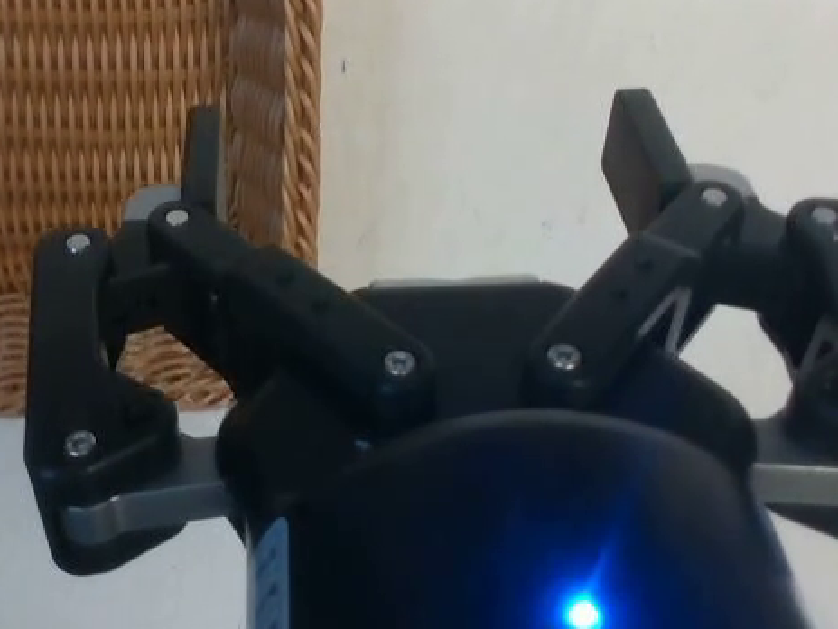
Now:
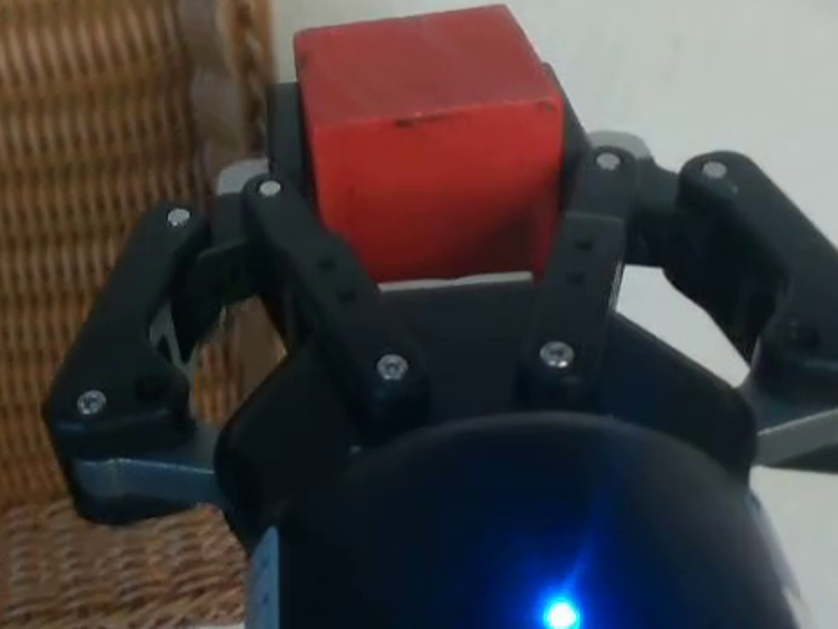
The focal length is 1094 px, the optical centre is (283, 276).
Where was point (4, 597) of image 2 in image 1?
out of view
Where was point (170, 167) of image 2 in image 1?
out of view
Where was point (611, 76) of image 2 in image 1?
out of view
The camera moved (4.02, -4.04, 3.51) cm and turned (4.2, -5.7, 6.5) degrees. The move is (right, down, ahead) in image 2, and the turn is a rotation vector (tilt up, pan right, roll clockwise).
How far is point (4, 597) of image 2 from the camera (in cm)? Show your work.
Match in image 1: out of view, so can't triangulate
Estimated depth ≈ 42.7 cm
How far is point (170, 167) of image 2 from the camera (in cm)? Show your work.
Match in image 1: out of view, so can't triangulate
Estimated depth ≈ 37.6 cm
